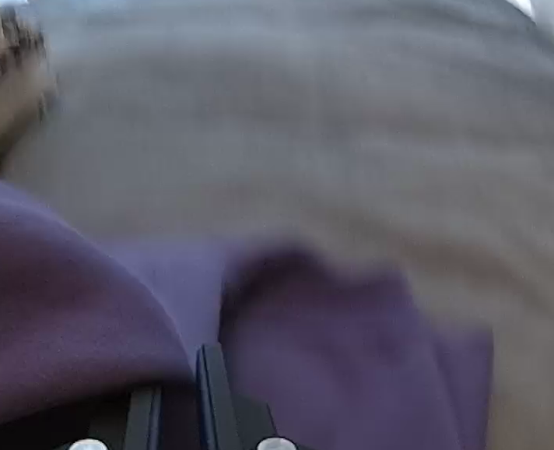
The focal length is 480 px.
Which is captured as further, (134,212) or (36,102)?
(36,102)

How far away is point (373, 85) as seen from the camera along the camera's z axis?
0.55 meters

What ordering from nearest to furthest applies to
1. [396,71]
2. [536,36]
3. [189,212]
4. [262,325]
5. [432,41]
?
[262,325] → [189,212] → [396,71] → [432,41] → [536,36]

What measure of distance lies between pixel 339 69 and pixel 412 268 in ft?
1.09

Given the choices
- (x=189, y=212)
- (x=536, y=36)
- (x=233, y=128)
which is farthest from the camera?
(x=536, y=36)

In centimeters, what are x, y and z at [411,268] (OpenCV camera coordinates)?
(10.0, 3.1, 33.9)

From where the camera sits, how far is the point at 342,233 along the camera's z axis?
0.36 meters

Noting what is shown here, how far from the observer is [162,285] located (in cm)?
23.6

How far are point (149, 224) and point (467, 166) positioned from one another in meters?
0.30

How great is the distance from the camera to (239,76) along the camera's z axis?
56.5cm

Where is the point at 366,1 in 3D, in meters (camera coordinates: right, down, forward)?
(0.181, -0.406, 0.802)

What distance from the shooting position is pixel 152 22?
751 millimetres

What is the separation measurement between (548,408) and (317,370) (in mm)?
156

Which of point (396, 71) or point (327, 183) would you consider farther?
point (396, 71)

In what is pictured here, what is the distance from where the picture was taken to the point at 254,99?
20.75 inches

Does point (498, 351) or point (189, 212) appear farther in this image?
point (189, 212)

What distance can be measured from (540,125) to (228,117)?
1.215 ft

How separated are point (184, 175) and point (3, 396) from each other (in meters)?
0.35

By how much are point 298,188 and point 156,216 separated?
12.3 cm

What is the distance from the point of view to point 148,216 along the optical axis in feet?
1.24

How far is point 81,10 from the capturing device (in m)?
0.86

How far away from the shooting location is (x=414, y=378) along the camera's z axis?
0.26 metres

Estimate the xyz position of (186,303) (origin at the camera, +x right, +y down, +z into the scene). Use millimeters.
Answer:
(-43, 38, 225)
